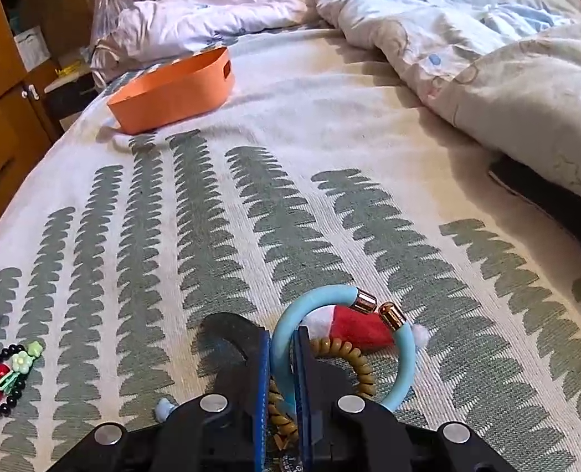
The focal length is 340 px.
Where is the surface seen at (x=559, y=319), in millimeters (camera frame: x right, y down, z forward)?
(176, 51, 168)

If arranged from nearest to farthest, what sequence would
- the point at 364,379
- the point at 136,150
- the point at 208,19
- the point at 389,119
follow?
the point at 364,379
the point at 389,119
the point at 136,150
the point at 208,19

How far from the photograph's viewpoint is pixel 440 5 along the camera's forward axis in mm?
836

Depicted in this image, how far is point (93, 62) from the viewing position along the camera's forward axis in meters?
0.875

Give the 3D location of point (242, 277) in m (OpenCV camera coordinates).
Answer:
(-0.031, 0.027, 0.224)

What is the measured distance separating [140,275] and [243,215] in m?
0.096

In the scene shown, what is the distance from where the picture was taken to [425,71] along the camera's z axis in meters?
0.372

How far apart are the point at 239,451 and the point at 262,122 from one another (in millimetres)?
379

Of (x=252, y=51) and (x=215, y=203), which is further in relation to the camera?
(x=252, y=51)

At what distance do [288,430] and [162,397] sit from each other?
0.085 metres

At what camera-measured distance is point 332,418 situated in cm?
7.5

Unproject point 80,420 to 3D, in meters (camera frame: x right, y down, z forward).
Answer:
(-0.142, 0.124, 0.176)

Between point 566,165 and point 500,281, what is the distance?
118mm

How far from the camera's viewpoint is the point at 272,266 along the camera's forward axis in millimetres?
227

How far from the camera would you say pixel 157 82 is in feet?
1.788

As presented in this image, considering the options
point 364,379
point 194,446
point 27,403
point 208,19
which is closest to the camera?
point 194,446

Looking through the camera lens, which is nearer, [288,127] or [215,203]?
[215,203]

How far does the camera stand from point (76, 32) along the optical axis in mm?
1323

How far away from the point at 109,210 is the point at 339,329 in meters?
0.305

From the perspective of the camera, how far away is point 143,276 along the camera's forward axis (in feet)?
0.831

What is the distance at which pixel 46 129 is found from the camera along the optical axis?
54.14 inches

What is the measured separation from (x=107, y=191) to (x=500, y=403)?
445 millimetres

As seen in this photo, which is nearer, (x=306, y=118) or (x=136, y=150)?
(x=306, y=118)
